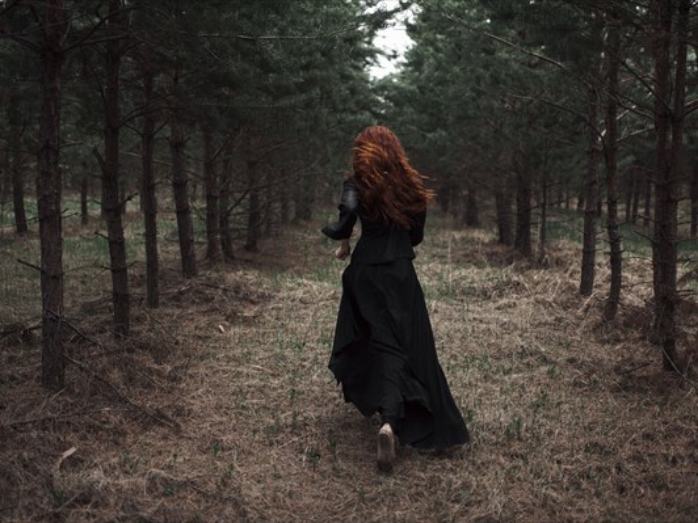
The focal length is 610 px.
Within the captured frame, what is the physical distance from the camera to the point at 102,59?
7.26m

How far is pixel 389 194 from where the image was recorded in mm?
4530

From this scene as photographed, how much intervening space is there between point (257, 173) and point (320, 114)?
6.47ft

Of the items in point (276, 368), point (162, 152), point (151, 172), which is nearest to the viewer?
point (276, 368)

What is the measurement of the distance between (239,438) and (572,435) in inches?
102

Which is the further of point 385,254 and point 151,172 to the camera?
point 151,172

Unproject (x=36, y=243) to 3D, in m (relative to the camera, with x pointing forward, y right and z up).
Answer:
(16.47, -8.41, 0.49)

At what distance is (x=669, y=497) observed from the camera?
3682mm

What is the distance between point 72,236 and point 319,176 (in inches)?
319

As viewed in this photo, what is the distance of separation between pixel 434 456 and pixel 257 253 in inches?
420

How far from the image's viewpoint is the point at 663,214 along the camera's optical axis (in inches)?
223

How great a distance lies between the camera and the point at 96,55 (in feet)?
23.6

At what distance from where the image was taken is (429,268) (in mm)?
13370

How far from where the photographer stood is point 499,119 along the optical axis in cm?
1321

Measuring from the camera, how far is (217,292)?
9.56 meters

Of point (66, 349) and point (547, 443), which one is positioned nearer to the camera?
point (547, 443)

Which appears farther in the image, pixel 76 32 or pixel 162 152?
pixel 162 152

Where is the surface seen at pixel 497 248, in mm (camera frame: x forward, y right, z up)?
(16400, 4056, 357)

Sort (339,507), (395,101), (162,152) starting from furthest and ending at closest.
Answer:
(395,101)
(162,152)
(339,507)

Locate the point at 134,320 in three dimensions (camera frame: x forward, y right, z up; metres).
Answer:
(7.69, -2.70, -0.74)

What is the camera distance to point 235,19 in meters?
5.83

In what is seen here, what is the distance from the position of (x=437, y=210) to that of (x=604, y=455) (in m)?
31.2

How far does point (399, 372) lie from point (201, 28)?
11.3 ft
